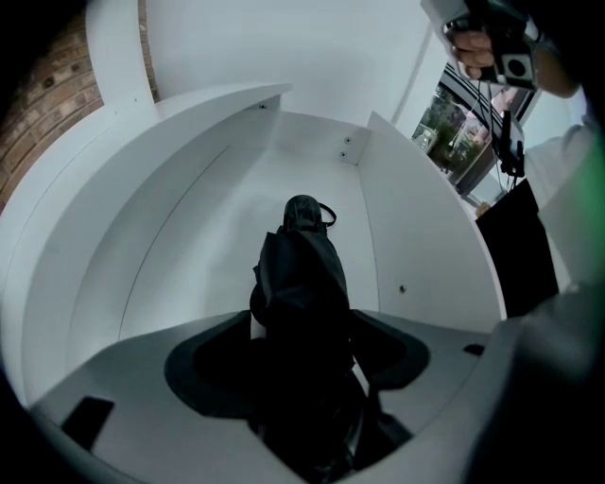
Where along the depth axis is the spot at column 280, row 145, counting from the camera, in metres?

0.238 m

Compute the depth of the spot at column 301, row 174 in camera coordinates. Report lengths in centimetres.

21.1 cm

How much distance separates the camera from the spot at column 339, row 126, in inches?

7.8 in

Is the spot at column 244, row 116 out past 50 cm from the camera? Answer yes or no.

no

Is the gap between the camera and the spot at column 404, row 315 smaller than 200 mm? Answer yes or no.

yes

